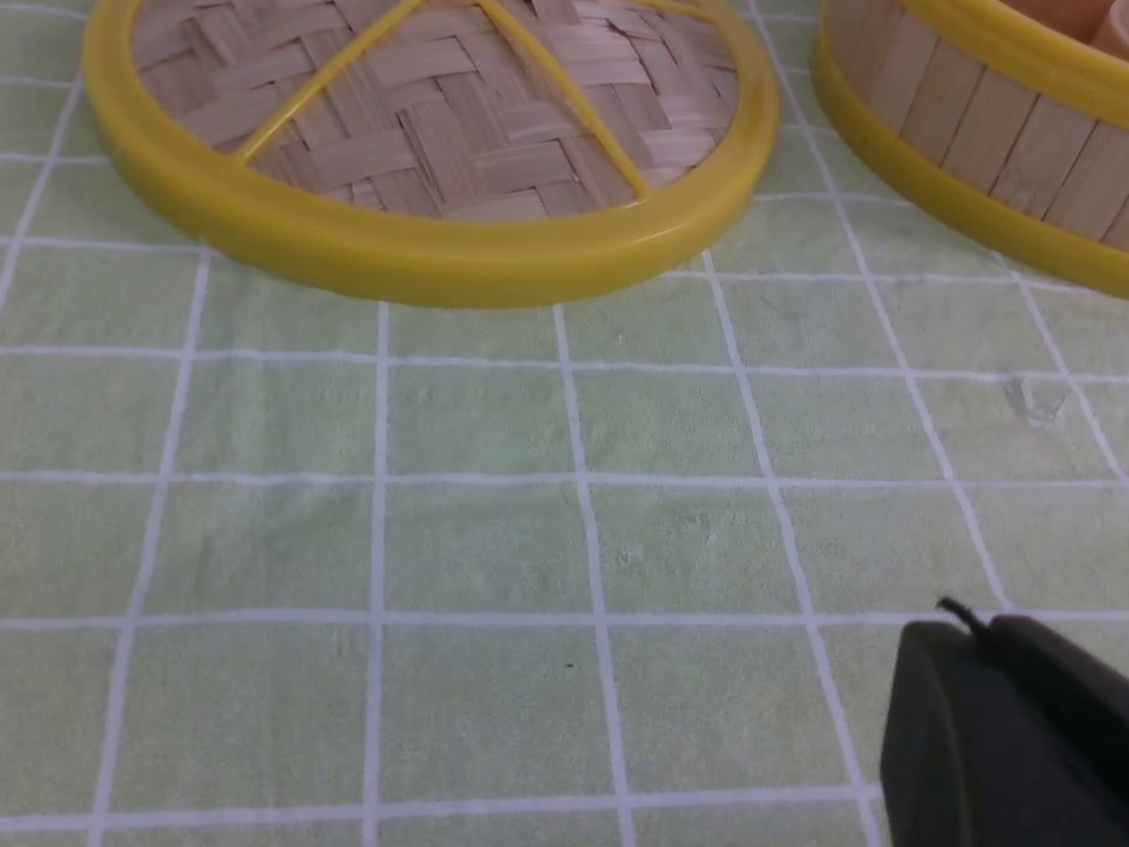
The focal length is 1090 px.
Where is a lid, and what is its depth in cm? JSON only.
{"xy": [444, 132], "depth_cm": 30.2}
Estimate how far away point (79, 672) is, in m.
0.212
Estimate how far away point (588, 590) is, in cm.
24.0
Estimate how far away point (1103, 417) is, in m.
0.301
